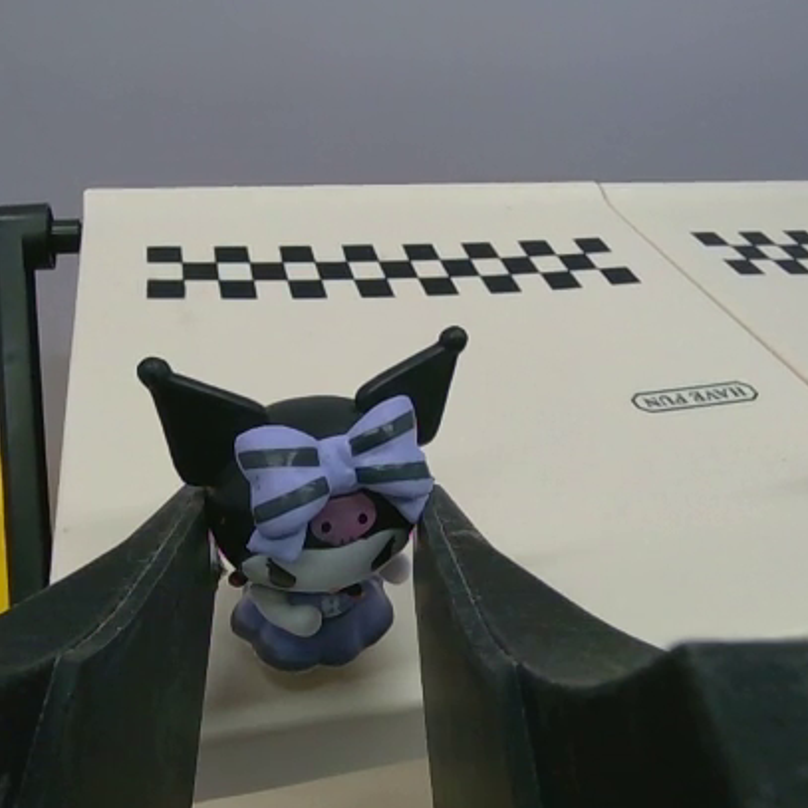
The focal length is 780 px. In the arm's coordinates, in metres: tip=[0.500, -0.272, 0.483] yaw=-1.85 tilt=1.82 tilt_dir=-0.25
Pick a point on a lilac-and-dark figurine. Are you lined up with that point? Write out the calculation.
Lilac-and-dark figurine: at (316, 485)
Where the gripper would land, going straight down: (317, 504)
Offset right in the picture ≈ -0.001 m
Offset up in the picture ≈ -0.021 m, after correcting for the viewing angle (in raw pixels, the point is above the landing spot)
Picture right, in the arm's axes = (cos(yaw), sin(yaw)) = (cos(-1.85), sin(-1.85)) = (-0.276, -0.961)
Picture up, in the arm's axes = (-sin(yaw), cos(yaw)) = (0.961, -0.276)
Move = offset right * picture right + offset up * picture up = -0.001 * (-0.276, -0.961) + (-0.021) * (0.961, -0.276) = (-0.020, 0.007) m
New position = tip + move = (0.500, -0.272) + (-0.020, 0.007) = (0.480, -0.265) m
Distance to move = sqrt((-0.020)^2 + 0.007^2) = 0.021 m
Lined up (within 0.02 m)? 0.021 >= 0.02, so no
